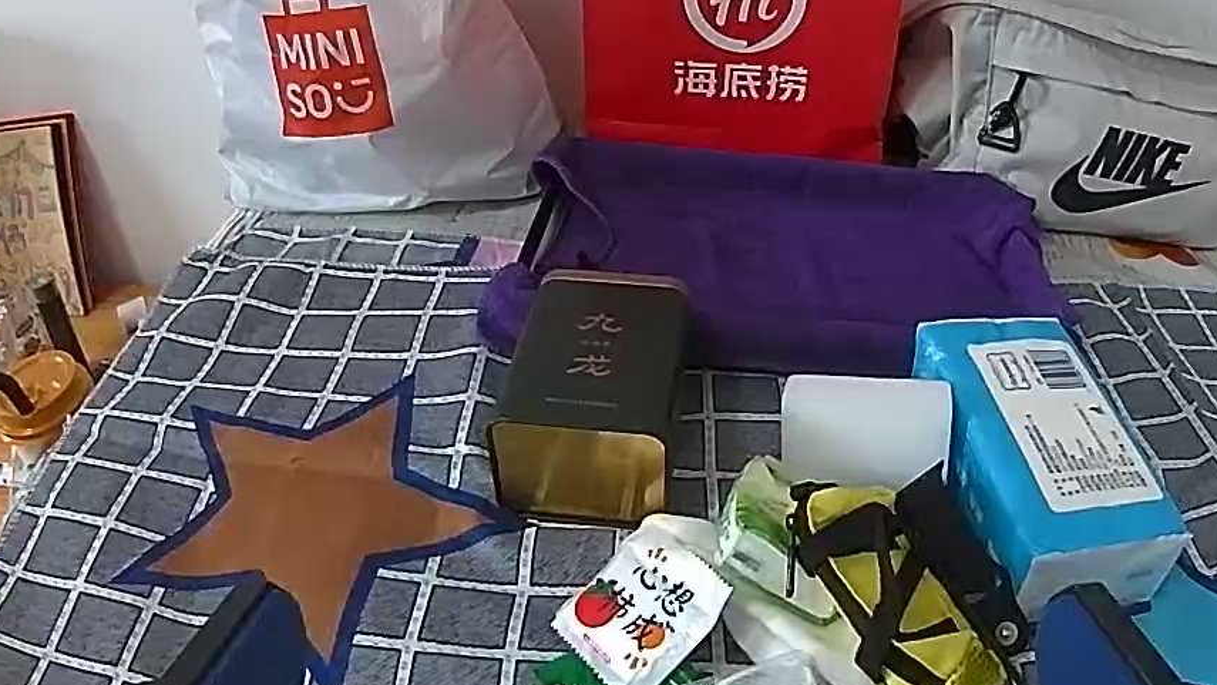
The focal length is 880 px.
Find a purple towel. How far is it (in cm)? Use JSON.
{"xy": [789, 249], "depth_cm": 59.1}
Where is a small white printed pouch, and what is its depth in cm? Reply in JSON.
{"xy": [642, 613], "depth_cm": 33.4}
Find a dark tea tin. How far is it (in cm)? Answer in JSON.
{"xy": [589, 399], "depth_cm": 38.0}
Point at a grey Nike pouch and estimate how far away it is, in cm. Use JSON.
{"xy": [1102, 121], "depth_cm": 59.5}
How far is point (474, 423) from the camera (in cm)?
44.1
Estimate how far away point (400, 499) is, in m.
0.41
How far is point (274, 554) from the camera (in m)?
0.37
